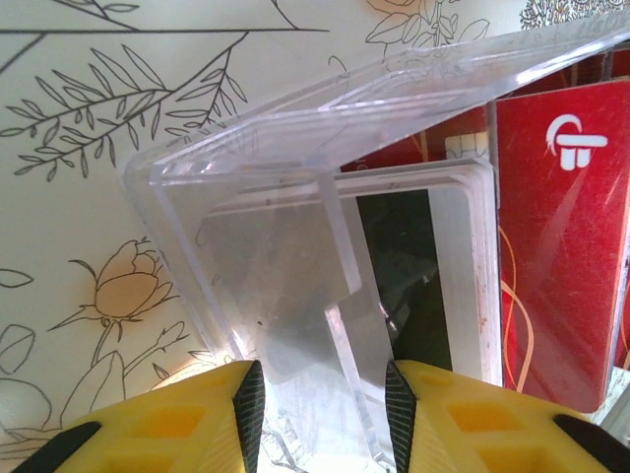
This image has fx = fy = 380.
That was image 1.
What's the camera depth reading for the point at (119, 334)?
3.4 in.
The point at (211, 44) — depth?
3.3 in.
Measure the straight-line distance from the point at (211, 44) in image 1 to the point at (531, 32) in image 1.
5.6 in.
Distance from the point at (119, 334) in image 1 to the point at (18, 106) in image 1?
1.9 in.
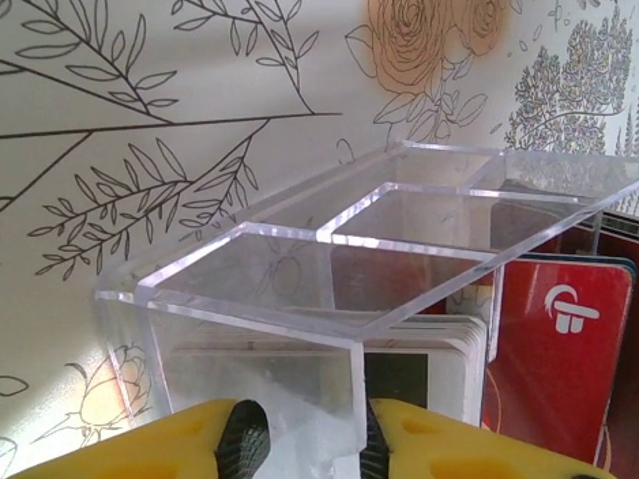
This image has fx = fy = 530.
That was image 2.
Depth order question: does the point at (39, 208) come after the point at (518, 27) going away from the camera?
Nope.
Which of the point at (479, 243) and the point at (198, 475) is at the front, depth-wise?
The point at (198, 475).
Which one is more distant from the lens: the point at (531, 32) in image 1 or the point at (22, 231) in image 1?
The point at (531, 32) in image 1.
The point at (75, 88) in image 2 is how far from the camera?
3.2 in.
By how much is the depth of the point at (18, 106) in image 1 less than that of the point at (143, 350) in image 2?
1.3 in.
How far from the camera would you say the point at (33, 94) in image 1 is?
2.7 in.
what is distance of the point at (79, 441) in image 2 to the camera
3.9 in.
